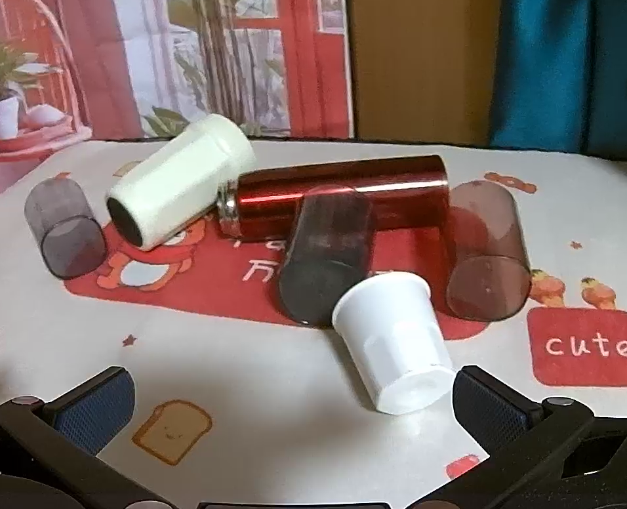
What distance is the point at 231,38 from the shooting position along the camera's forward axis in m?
0.759

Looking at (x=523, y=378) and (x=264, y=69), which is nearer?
(x=523, y=378)

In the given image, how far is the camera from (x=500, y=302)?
329 millimetres

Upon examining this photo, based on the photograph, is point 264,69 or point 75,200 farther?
point 264,69

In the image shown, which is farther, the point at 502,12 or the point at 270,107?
the point at 270,107

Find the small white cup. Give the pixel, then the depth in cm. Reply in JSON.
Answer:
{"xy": [393, 344], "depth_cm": 26.9}

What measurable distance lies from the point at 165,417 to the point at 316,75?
0.650 metres

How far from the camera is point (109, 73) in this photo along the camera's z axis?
801 millimetres

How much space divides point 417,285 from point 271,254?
0.170 metres

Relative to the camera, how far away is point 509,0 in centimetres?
46.9

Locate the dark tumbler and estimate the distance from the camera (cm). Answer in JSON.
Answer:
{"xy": [327, 269], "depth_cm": 32.5}

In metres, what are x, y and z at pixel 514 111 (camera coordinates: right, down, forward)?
(0.252, -0.177, 0.559)

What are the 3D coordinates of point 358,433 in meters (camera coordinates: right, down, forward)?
(0.027, 0.107, 0.280)

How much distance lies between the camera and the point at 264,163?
1.899ft

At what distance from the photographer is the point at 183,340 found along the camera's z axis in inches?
13.89

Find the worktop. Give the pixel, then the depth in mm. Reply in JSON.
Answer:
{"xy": [252, 387], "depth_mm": 313}

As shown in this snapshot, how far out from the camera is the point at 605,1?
402 millimetres

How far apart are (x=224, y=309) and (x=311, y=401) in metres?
0.114

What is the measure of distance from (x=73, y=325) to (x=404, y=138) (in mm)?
579

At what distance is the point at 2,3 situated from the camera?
696mm
